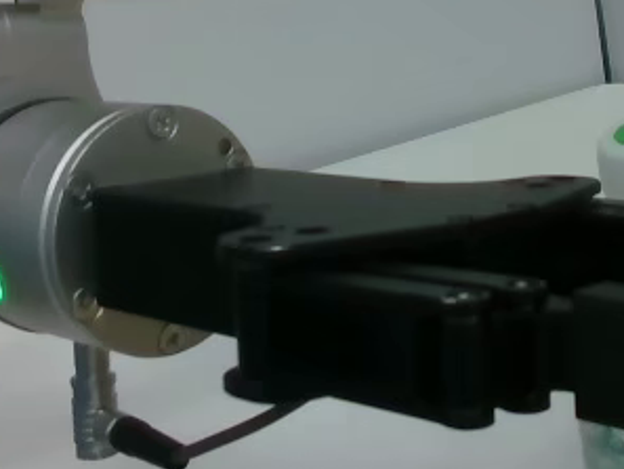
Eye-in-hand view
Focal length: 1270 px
1. In three-dimensional space, how far apart are the point at (160, 160) and the point at (99, 19)? Reply in plain English.
The Euclidean distance from the point at (160, 160) to the point at (99, 19) measures 54.0 cm.
2. What's the camera depth reading for the point at (99, 19)? Reply in plain English.
From the viewpoint of this photo, the point at (99, 19) is 78.7 cm away.
3. From this vantage point, how far off is the point at (204, 385)? Reply in plain English.
The point at (204, 385) is at a depth of 61.5 cm.
